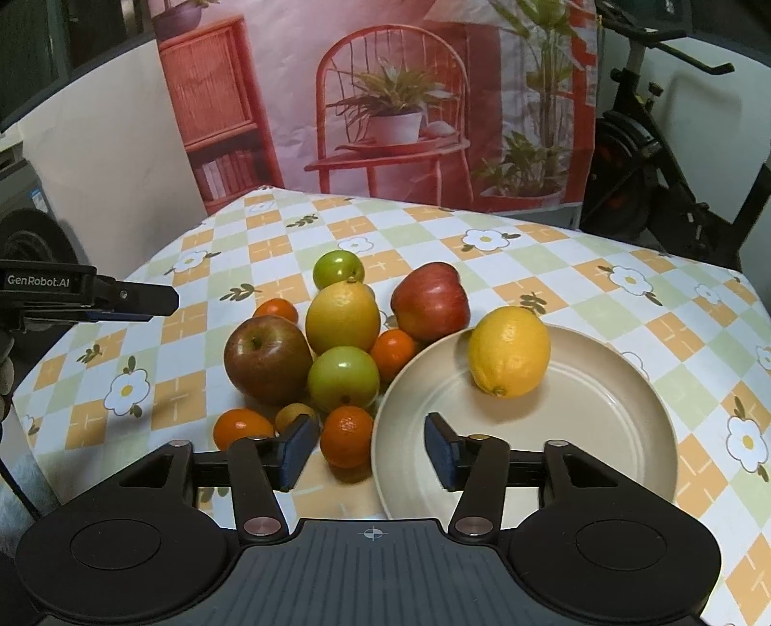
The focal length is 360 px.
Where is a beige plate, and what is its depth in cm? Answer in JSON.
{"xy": [592, 400], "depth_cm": 21.3}
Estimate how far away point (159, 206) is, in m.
1.02
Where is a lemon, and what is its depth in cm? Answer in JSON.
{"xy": [510, 346], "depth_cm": 20.6}
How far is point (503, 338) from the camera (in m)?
0.21
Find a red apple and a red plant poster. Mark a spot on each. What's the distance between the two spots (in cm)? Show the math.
Red apple: pixel (429, 303), depth ≈ 24.6 cm
Red plant poster: pixel (448, 103), depth ≈ 78.6 cm
Difference across the image ≈ 61.4 cm
Depth difference = 78.6 - 24.6 = 54.0 cm
Total distance = √(difference across the image² + depth difference²) = √(61.4² + 54.0²) = 81.8 cm
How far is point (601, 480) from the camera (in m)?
0.07
